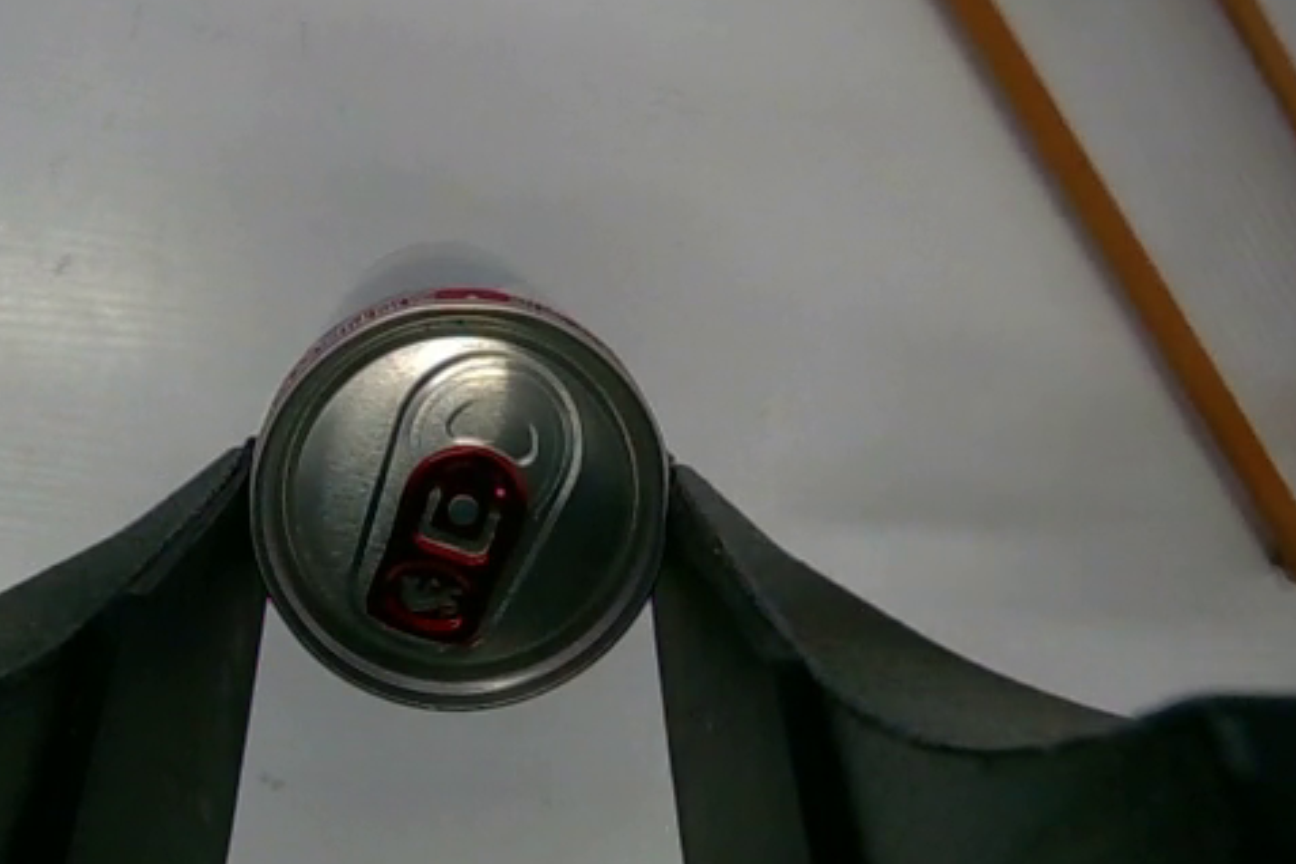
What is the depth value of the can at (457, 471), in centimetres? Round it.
Around 13 cm.

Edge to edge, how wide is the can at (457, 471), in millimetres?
About 53 mm, judging by the image.

